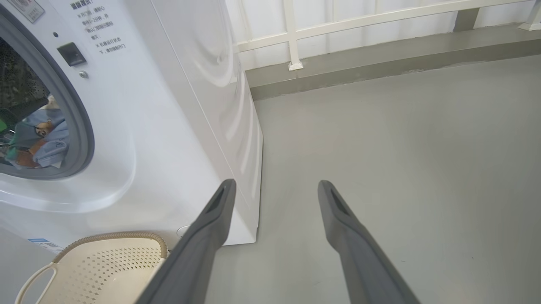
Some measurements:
(1) The surface at (x=258, y=207) and the surface at (x=478, y=103): which is further from the camera?
Solution: The surface at (x=478, y=103) sits farther back.
(2) The surface at (x=398, y=134) and the surface at (x=46, y=157): which is further from the camera?
Solution: The surface at (x=398, y=134) sits farther back.
(3) The surface at (x=167, y=200) and the surface at (x=310, y=76): which is further from the camera?
Solution: The surface at (x=310, y=76) sits farther back.
(4) What distance is there between the surface at (x=46, y=157) and the surface at (x=258, y=207) in centimeters?
Solution: My estimate is 40.2 cm.
(5) In this image, is the surface at (x=225, y=96) over 90 cm away from the camera?
Solution: No.
(6) How far from the surface at (x=167, y=200) is the surface at (x=310, y=76) in centimeters?
Solution: About 74.3 cm, straight-line.
